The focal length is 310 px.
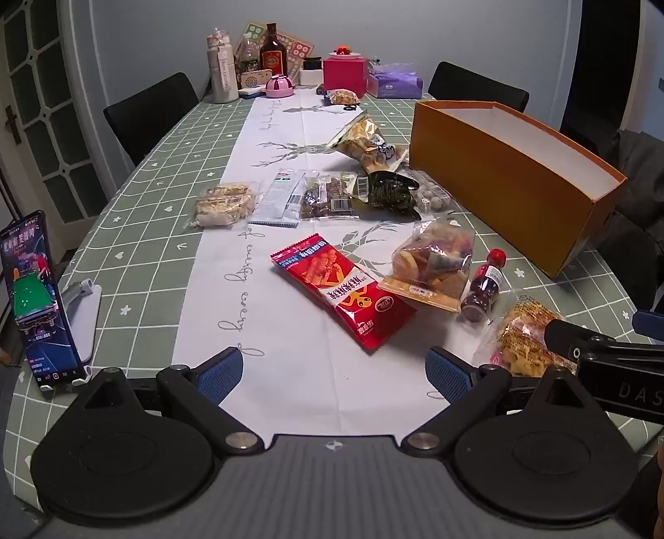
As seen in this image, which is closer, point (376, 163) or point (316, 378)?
point (316, 378)

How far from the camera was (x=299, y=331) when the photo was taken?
263 mm

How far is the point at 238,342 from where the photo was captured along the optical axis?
0.254m

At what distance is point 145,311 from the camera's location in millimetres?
274

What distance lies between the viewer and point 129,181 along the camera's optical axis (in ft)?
1.556

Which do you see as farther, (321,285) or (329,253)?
(329,253)

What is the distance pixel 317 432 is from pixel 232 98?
950 millimetres

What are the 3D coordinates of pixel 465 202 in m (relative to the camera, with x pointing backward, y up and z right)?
(-0.392, 0.102, 0.183)

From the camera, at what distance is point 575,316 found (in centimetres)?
26.3

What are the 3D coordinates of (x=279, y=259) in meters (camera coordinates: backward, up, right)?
(-0.304, 0.017, -0.053)

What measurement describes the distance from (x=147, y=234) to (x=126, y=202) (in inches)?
5.37

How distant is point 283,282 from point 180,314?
0.353 ft

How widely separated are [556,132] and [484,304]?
0.375 m

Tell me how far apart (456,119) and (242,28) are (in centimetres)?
94.4

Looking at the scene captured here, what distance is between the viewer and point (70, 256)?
142.5 cm

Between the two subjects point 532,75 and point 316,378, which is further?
point 532,75

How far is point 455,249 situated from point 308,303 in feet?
0.468

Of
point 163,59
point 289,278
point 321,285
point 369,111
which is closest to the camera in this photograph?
point 321,285

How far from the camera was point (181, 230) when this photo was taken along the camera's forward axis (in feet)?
1.196

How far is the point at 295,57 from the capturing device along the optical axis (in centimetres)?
91.4

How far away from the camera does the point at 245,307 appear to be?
281mm

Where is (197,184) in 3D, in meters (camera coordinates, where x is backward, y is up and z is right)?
(-0.447, 0.148, -0.216)

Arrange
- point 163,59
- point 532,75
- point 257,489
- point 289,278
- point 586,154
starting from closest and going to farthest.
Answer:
point 257,489, point 289,278, point 586,154, point 163,59, point 532,75
